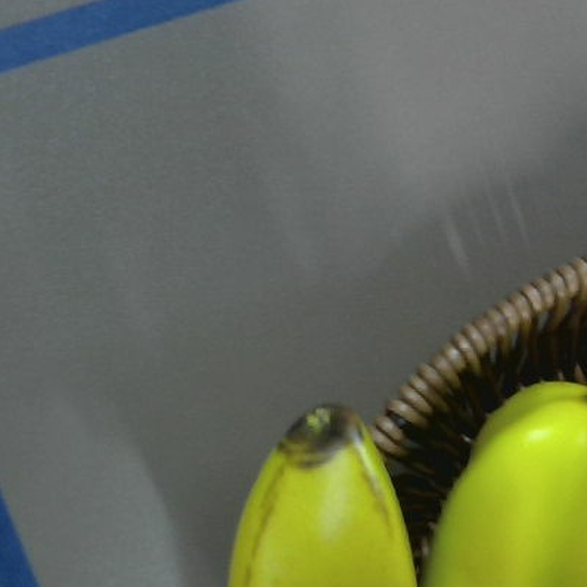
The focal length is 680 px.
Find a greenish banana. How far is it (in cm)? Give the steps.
Location: (322, 555)
Edge pixels: (241, 519), (401, 519)
Size in pixels = 401 − 241 = 160 px
Actual size ≈ 3.0 cm
Distance = focal length × actual size / size in pixels = 680 × 3.0 / 160 = 12.8 cm
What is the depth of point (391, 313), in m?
0.190
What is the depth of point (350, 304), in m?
0.189
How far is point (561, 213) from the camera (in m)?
0.195
